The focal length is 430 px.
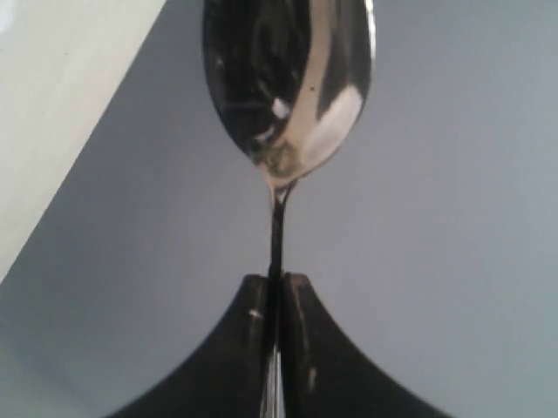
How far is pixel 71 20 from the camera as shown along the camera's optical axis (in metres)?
0.263

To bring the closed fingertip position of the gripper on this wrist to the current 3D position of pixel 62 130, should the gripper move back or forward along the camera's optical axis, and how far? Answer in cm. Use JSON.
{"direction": "forward", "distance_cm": 21.7}

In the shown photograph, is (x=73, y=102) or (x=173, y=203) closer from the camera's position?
(x=73, y=102)

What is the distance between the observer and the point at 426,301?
22.04 inches

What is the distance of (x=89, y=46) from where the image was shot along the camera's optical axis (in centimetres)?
29.4

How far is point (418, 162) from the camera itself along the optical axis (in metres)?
0.530

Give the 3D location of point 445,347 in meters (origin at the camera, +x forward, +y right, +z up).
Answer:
(0.564, 0.217, -0.203)

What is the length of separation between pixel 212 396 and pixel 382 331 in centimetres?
56.0

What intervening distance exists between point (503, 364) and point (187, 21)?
546 mm

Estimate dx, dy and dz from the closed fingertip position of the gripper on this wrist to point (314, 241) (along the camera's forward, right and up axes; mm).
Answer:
(453, 49, -34)

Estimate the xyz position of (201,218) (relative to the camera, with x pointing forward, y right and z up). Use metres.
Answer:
(0.601, -0.107, -0.036)

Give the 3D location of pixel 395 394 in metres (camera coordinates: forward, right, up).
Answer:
(0.065, 0.017, -0.030)

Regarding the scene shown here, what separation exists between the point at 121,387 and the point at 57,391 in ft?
0.364

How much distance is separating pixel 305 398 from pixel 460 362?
58.2 centimetres

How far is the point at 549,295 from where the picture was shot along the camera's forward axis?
0.524 meters

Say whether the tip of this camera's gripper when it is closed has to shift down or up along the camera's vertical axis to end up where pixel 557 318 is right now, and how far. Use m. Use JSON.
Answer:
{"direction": "down", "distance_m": 0.120}

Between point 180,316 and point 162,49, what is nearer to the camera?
point 162,49

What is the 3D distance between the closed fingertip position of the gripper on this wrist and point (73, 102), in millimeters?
273

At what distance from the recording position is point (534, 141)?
1.636 ft

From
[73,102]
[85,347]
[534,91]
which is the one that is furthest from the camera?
[85,347]

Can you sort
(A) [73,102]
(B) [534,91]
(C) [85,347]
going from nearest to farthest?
(A) [73,102] → (B) [534,91] → (C) [85,347]

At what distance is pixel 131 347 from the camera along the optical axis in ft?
2.190

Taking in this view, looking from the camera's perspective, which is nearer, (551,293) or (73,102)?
(73,102)

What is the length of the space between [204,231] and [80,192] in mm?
197

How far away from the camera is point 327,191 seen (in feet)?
1.825

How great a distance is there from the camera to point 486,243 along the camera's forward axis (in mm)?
530

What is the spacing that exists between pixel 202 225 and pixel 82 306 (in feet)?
0.753
